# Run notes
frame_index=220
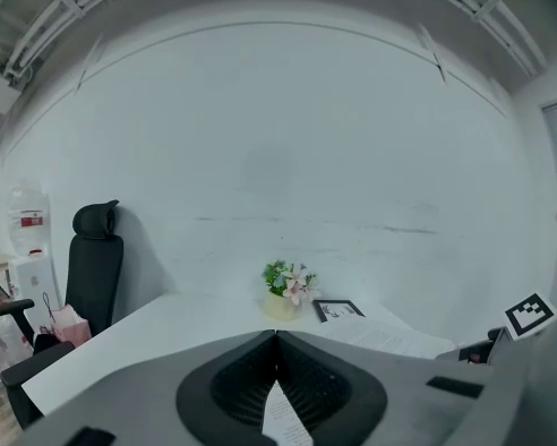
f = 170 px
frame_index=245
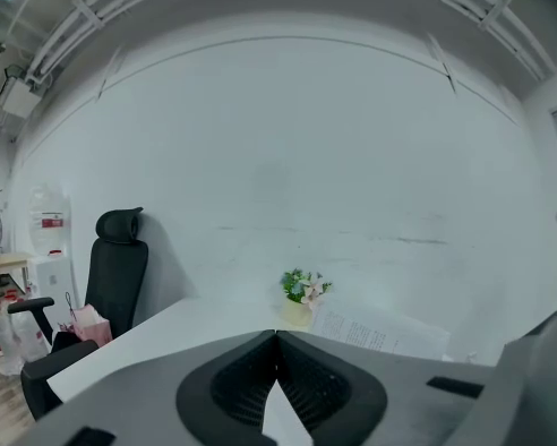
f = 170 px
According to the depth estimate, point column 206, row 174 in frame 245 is 0.704 m from the camera.
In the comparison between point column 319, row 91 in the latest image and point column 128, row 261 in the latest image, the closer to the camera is point column 128, row 261 in the latest image.
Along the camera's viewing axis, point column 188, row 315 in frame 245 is 0.499 m out.
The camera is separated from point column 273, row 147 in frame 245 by 0.691 m.
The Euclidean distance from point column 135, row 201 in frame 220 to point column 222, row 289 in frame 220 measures 0.557 m.
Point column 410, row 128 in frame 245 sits 0.661 m from the camera.
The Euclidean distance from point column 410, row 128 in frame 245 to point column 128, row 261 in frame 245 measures 1.378 m.
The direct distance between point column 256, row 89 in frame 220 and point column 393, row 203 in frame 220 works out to 0.739 m.
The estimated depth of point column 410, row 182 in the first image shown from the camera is 0.634 m.
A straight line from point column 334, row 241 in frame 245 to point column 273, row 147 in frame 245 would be 0.453 m long.
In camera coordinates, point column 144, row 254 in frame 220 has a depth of 0.624 m.
